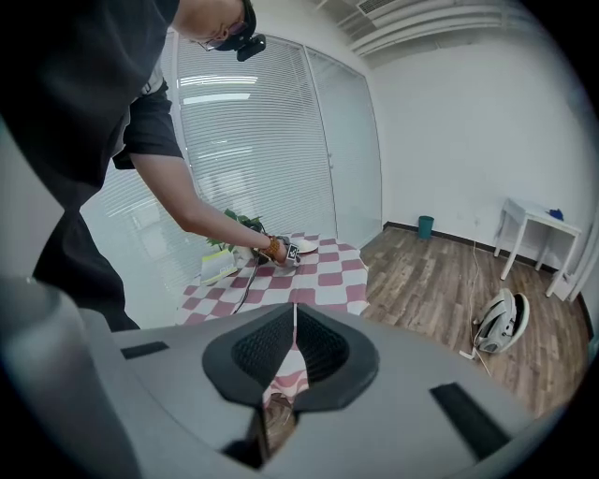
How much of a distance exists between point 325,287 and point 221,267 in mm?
514

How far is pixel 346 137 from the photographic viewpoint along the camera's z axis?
4.100ft

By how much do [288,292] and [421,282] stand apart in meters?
1.374

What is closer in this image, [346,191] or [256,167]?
[256,167]

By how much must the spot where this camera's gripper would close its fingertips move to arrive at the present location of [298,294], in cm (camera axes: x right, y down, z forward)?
(0.5, 13.2, 32.7)

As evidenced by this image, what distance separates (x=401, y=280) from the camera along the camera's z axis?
45.89 inches

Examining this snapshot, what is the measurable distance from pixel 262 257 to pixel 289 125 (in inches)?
38.48

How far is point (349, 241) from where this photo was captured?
162.0 cm

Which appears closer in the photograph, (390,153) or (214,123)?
(214,123)

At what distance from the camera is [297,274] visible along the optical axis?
20.76 inches

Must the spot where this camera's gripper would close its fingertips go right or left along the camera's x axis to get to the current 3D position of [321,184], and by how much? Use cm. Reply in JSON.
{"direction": "right", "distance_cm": 20.8}

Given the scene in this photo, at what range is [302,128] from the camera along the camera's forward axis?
96.9 centimetres

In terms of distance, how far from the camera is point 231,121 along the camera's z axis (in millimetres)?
689

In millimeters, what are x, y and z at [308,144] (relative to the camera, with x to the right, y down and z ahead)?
(78, -749, 1032)

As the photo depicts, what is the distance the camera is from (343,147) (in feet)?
4.084

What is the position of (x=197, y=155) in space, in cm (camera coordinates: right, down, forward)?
(-58.2, -46.3, 64.1)

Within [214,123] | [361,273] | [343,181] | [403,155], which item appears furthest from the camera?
[403,155]

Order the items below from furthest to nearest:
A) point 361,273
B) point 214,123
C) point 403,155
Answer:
point 403,155, point 214,123, point 361,273

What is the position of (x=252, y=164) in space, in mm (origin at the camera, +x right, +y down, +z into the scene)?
(-303, -472, 839)

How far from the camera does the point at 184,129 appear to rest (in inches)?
21.83

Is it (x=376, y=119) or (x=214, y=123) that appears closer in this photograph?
(x=214, y=123)

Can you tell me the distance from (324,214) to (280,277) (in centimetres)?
89.8

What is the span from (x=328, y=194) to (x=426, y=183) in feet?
4.985

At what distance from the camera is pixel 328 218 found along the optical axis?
1331 mm

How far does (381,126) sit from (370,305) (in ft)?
7.438

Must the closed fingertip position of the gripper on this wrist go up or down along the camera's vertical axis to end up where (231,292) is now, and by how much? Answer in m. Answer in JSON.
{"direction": "down", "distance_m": 0.163}

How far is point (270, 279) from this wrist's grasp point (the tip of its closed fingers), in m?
0.451
